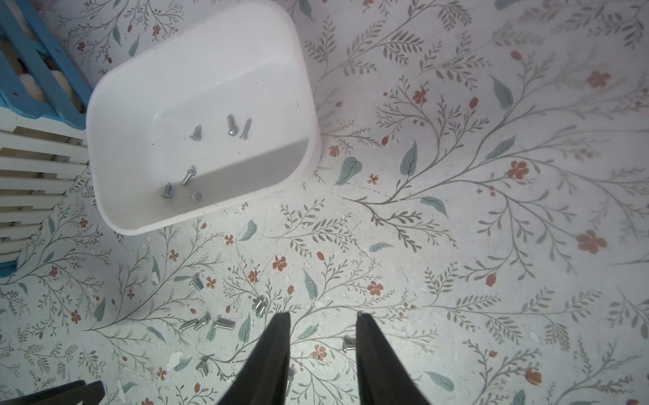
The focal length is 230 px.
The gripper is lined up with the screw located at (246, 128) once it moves 8.9 cm to the left and 3.7 cm up.
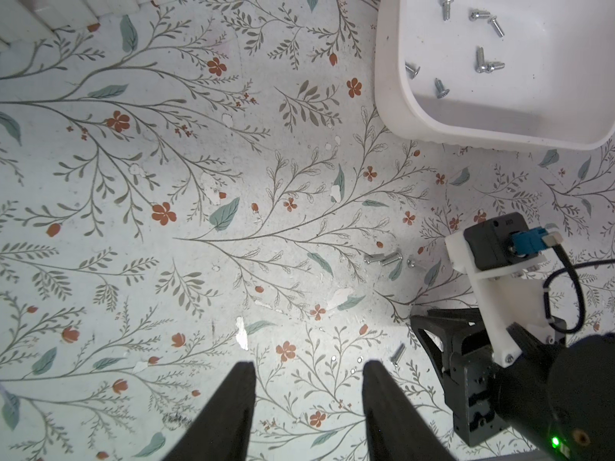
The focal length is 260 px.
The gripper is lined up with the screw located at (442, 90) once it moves 13.2 cm to the right and 8.7 cm up.
